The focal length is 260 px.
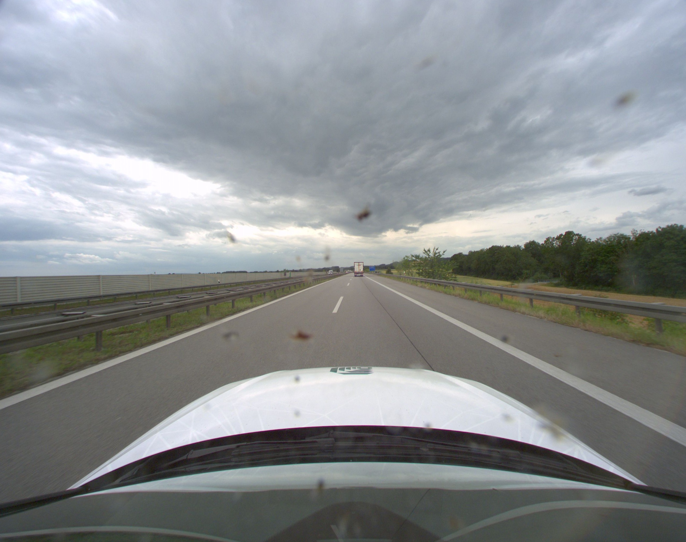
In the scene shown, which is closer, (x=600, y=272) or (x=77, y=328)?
(x=77, y=328)

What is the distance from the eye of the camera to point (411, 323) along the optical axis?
7.27 metres

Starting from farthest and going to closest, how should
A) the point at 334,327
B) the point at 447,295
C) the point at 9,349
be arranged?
the point at 447,295 > the point at 334,327 > the point at 9,349

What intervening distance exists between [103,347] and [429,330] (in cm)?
724

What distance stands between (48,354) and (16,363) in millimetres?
523

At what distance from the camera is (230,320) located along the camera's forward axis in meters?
8.36

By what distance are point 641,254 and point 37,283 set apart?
355ft

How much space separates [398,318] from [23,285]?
22.7 m

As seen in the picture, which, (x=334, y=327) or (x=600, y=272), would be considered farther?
(x=600, y=272)

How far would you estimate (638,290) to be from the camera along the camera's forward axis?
220 feet

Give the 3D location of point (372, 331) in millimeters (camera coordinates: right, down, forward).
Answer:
(613, 1529, 6453)

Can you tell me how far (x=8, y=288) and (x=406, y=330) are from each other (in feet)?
75.3

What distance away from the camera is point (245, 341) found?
5717mm

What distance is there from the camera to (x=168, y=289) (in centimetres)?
2588

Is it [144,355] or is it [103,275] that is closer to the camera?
[144,355]

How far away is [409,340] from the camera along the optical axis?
17.8ft

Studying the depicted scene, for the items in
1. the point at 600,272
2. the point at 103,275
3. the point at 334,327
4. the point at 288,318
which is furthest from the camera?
the point at 600,272

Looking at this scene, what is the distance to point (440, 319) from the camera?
7867 millimetres

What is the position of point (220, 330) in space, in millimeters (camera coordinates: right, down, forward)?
(-3358, 1583, 6773)

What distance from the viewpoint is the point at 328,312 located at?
952cm

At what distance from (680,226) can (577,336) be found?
93.2m

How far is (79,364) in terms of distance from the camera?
14.3ft

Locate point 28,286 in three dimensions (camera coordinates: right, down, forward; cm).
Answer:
(-1979, 104, 1594)
